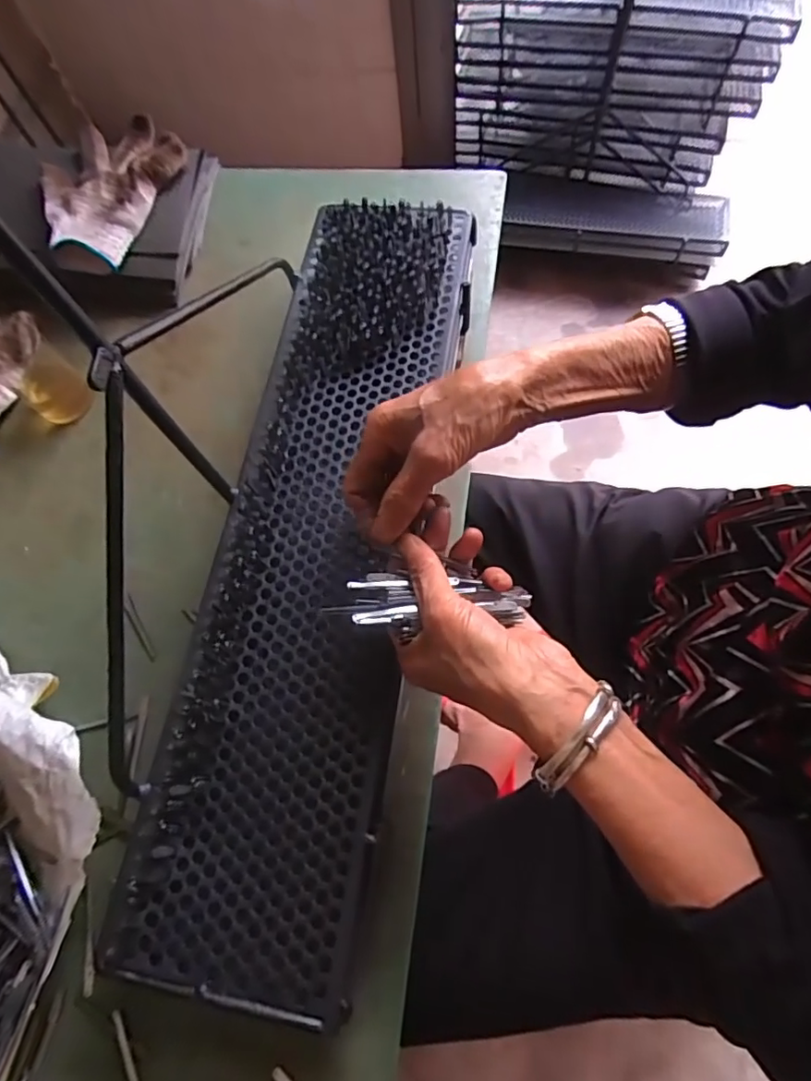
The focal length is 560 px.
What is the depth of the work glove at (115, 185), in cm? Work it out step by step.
Edge pixels: (151, 120), (58, 263)
Actual size ≈ 17.8 cm
Apparent size = √((151 − 58)² + (263 − 120)²) = 171 px
Depth = focal length × actual size / apparent size = 560 × 17.8 / 171 = 58.3 cm
